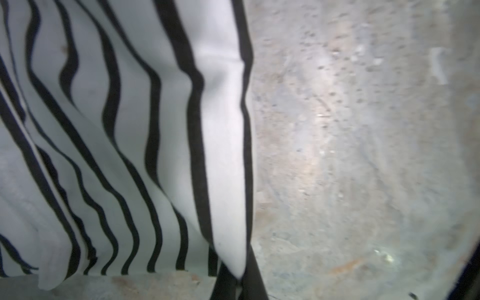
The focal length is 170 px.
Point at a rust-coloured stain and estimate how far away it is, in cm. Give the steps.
Location: (345, 268)
Edges: (330, 274), (362, 261)
Size in the image = sqrt((362 - 330)^2 + (274 - 261)^2) = 35 px
Physical size: about 2.7 cm
Depth = focal length * physical size / size in the image = 170 * 2.7 / 35 = 13.1 cm
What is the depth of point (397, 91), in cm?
9.8
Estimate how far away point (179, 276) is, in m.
0.138
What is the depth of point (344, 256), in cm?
13.1
